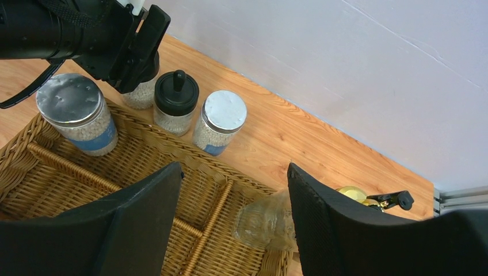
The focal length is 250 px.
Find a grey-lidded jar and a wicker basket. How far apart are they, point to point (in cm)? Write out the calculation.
Grey-lidded jar: at (70, 100), depth ≈ 24.8 cm
Wicker basket: at (54, 178), depth ≈ 35.2 cm
Offset across the image ≈ 13.6 cm
Depth offset = 35.2 - 24.8 = 10.4 cm
Distance = √(offset across the image² + depth offset²) = √(13.6² + 10.4²) = 17.1 cm
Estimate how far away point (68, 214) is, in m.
0.07
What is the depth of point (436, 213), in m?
0.58
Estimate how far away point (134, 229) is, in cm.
8.8
